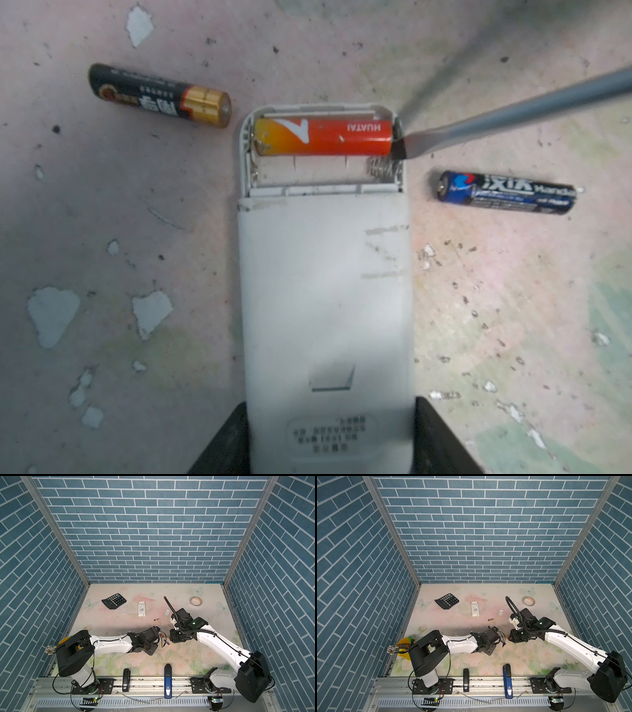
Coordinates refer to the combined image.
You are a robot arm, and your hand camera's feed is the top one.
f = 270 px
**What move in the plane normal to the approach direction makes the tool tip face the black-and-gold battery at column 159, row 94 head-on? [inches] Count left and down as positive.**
(2.1, -3.6)

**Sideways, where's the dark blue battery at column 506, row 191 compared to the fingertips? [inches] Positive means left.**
-2.3

